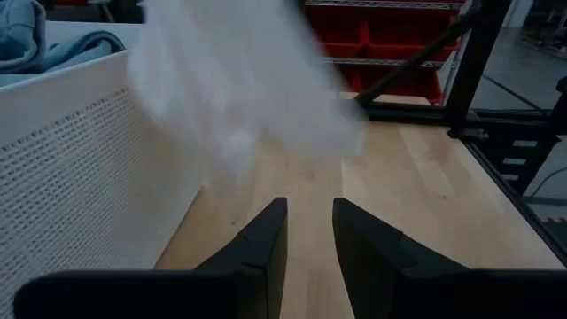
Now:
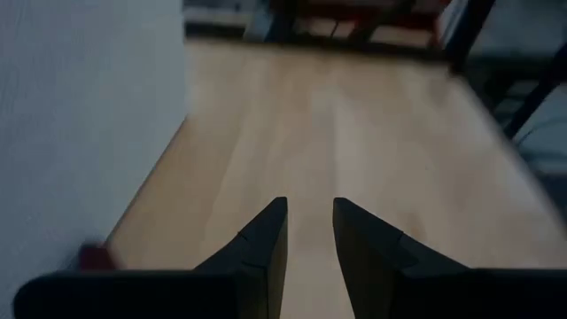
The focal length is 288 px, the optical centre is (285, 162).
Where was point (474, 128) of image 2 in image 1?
[478, 188]
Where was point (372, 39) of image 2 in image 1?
[375, 100]
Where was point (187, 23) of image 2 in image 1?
hidden
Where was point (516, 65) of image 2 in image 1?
[514, 124]
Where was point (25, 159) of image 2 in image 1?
[64, 246]
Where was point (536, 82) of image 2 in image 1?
[536, 140]
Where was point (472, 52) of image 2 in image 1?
[470, 113]
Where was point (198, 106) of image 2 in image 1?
[212, 174]
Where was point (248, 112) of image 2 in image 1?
[259, 178]
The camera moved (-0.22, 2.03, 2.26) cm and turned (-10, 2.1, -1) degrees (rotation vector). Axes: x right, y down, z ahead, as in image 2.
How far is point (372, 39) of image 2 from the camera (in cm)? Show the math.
Same point in image 1: (375, 100)
Lens distortion: small
Corrected for the turn = (375, 100) rotated by (10, -2.1, 1) degrees = (370, 47)
Parallax in y = 47 − 39 = 8 px, too small to triangulate
Estimated depth ≈ 62.0 cm
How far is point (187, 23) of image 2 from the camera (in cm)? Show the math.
Same point in image 1: hidden, so can't triangulate
Estimated depth ≈ 61.8 cm
